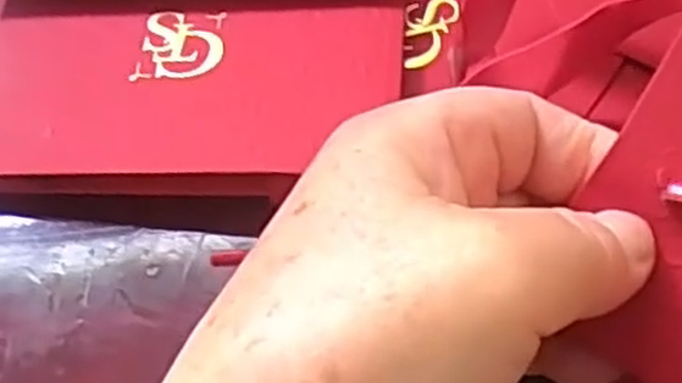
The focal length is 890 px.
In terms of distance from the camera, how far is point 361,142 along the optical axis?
0.557 feet

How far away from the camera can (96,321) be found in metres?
0.239

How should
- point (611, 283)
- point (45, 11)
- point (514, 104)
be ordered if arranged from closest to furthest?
point (611, 283)
point (514, 104)
point (45, 11)

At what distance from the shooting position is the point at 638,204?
7.28 inches

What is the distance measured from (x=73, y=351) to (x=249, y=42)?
10.7cm

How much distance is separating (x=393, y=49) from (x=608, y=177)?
0.102 metres

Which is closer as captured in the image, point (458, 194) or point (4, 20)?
point (458, 194)

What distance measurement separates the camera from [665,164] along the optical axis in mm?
185

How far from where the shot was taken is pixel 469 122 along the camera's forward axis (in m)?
0.179

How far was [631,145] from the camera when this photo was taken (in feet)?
0.612

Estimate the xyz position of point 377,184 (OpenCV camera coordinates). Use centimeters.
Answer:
(0.7, -0.1, 15.9)

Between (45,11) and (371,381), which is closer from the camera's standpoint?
(371,381)

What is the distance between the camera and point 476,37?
25.6 cm

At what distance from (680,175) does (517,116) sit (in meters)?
0.035

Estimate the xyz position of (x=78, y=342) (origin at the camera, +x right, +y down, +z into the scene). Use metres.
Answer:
(-0.069, 0.040, 0.235)

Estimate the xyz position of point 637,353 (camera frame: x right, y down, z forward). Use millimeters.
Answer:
(63, 34, 189)

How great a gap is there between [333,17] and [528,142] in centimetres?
10.9

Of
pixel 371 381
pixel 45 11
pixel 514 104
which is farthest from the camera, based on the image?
pixel 45 11

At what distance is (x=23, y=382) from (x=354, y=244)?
4.92 inches

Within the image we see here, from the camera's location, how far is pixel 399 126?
17.1 centimetres

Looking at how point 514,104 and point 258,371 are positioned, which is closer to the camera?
point 258,371

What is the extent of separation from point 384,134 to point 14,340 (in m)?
0.126

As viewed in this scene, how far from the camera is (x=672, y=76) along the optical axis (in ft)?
0.627
